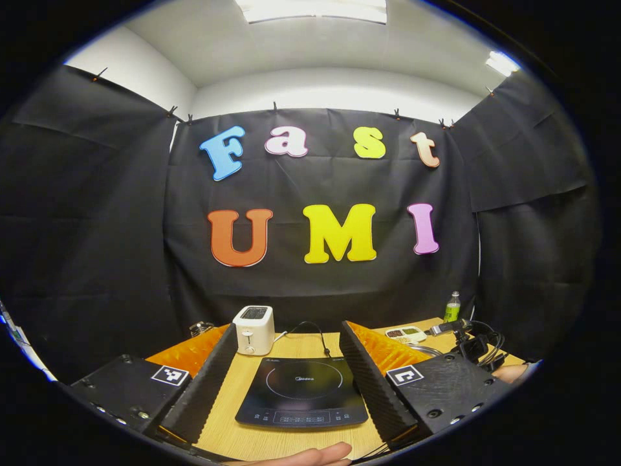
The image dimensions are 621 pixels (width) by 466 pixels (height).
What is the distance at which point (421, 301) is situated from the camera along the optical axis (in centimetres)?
86.2

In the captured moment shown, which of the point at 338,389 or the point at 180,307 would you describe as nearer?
the point at 338,389

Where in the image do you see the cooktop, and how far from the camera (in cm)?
(302, 391), 33.6 cm

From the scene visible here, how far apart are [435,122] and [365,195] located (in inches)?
37.95

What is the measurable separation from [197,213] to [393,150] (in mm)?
1092

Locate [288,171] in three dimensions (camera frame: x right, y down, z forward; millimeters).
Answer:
(-102, -331, 940)

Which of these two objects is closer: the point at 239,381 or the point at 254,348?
the point at 239,381

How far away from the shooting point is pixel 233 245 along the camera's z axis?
893mm

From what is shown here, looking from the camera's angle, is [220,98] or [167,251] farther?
[220,98]

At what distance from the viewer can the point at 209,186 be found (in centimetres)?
90.0

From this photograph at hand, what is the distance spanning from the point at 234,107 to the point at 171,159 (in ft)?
3.184

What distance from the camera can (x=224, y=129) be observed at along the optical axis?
924 millimetres

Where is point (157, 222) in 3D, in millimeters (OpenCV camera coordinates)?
(-708, -57, 770)

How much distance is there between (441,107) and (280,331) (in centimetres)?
204.8

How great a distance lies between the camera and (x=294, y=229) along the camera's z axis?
3.018 feet

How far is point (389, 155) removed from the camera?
3.264 ft

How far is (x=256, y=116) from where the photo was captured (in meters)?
0.953

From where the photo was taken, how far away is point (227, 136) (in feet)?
3.020
